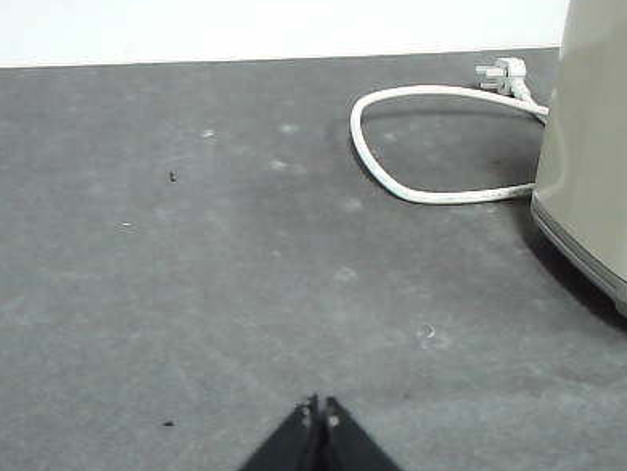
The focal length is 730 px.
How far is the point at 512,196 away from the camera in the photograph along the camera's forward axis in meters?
0.489

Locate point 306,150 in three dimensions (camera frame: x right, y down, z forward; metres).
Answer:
(-0.005, -0.065, 0.558)

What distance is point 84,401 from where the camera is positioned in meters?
0.313

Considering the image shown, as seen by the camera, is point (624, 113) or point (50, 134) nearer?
point (624, 113)

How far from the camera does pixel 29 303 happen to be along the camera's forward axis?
37.6cm

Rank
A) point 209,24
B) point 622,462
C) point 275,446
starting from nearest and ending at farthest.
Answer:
point 275,446, point 622,462, point 209,24

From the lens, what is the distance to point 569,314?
371mm

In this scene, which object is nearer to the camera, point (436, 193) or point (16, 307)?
point (16, 307)

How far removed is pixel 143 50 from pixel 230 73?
96 millimetres

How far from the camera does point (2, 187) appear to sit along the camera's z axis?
0.494 meters

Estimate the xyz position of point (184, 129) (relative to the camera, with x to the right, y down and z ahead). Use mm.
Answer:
(-104, -85, 591)

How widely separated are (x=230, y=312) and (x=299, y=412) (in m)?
0.252

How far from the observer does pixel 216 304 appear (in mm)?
377

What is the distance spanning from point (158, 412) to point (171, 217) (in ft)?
0.583

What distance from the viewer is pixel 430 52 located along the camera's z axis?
0.797 meters

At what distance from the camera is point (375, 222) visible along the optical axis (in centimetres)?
45.7

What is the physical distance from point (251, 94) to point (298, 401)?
40.9 cm

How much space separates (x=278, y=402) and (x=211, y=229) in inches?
6.42

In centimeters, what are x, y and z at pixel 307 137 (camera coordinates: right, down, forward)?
(-0.4, -7.7, 58.1)

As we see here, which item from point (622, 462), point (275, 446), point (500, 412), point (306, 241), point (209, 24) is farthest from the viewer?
point (209, 24)

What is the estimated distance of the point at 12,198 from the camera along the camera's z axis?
480 millimetres

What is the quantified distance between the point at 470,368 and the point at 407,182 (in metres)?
0.205

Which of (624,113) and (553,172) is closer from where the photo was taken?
(624,113)
